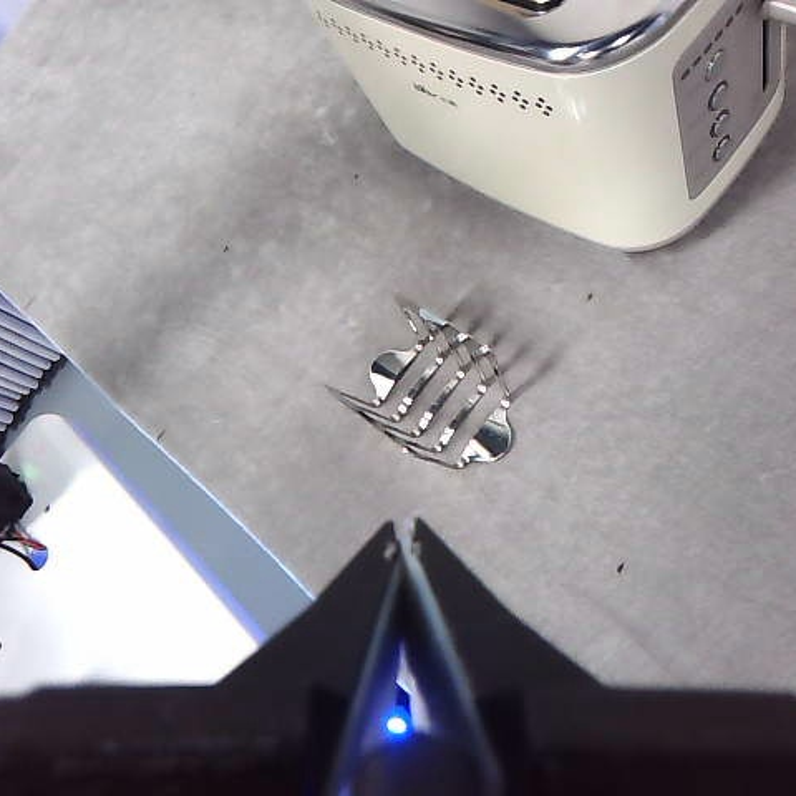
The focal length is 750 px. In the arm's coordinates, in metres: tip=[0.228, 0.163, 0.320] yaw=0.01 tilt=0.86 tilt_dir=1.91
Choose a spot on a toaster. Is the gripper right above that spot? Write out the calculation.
Toaster: at (607, 116)
Where the gripper would land: (611, 687)
Gap right in the picture ≈ 0.038 m
Gap up in the picture ≈ 0.227 m
Picture right, in the arm's axes = (cos(yaw), sin(yaw)) = (cos(0.01), sin(0.01)) = (1.000, 0.010)
Picture up, in the arm's axes = (-sin(yaw), cos(yaw)) = (-0.010, 1.000)
Move = gap right × picture right + gap up × picture up = 0.038 × (1.000, 0.010) + 0.227 × (-0.010, 1.000) = (0.036, 0.227) m
New position = tip + move = (0.228, 0.163) + (0.036, 0.227) = (0.264, 0.390) m
Distance to move = √(0.036² + 0.227²) = 0.230 m
Lined up (within 0.02 m)? 0.230 ≥ 0.02, so no
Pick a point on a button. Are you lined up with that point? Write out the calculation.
Button: at (720, 123)
Where the gripper would land: (611, 687)
Gap right in the picture ≈ 0.090 m
Gap up in the picture ≈ 0.255 m
Picture right, in the arm's axes = (cos(yaw), sin(yaw)) = (cos(0.01), sin(0.01)) = (1.000, 0.010)
Picture up, in the arm's axes = (-sin(yaw), cos(yaw)) = (-0.010, 1.000)
Move = gap right × picture right + gap up × picture up = 0.090 × (1.000, 0.010) + 0.255 × (-0.010, 1.000) = (0.087, 0.256) m
New position = tip + move = (0.228, 0.163) + (0.087, 0.256) = (0.315, 0.419) m
Distance to move = √(0.087² + 0.256²) = 0.270 m
Lined up (within 0.02 m)? 0.270 ≥ 0.02, so no
